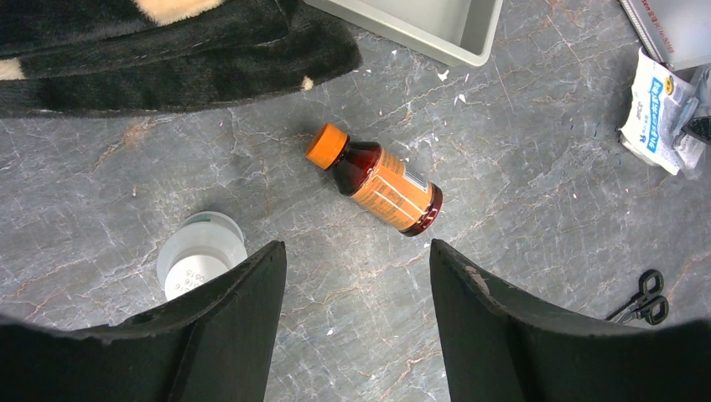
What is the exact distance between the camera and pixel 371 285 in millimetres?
297

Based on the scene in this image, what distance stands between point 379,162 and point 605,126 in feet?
0.873

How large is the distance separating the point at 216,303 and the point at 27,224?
0.219 meters

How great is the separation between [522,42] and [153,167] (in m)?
0.315

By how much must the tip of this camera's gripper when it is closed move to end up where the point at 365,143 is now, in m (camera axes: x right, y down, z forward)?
(0.005, -0.059, 0.102)

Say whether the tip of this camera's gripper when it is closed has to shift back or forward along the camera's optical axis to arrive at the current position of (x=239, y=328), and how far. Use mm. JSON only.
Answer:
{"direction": "back", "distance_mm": 59}

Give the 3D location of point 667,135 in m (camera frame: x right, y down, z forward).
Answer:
(0.305, -0.067, 0.357)

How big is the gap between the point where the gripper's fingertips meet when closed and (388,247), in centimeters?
15.2

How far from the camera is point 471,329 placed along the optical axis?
3.61 inches

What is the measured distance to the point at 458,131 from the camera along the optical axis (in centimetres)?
30.7

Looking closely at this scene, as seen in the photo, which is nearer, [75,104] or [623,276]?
[75,104]

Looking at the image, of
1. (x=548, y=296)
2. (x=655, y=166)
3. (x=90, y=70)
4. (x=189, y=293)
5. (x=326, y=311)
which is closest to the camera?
(x=189, y=293)

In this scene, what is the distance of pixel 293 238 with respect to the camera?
0.272m

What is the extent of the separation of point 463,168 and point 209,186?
20.4cm

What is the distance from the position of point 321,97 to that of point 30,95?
0.173m

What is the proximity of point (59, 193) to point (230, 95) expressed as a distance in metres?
0.122

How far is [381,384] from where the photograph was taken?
1.015ft

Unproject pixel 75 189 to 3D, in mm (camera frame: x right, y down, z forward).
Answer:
(-180, -8, 225)

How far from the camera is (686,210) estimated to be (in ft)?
1.353

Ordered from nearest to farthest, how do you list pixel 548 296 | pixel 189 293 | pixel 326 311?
pixel 189 293 < pixel 326 311 < pixel 548 296

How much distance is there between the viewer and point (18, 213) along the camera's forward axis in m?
0.218

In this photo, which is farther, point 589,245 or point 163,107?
point 589,245

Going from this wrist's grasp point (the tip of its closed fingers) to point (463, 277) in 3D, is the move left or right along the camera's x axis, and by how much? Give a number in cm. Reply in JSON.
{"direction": "right", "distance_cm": 3.0}

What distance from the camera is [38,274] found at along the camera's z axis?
0.735 ft

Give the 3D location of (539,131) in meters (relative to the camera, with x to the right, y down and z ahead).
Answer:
(0.165, -0.066, 0.334)

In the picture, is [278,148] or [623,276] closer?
[278,148]

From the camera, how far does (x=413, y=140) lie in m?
0.295
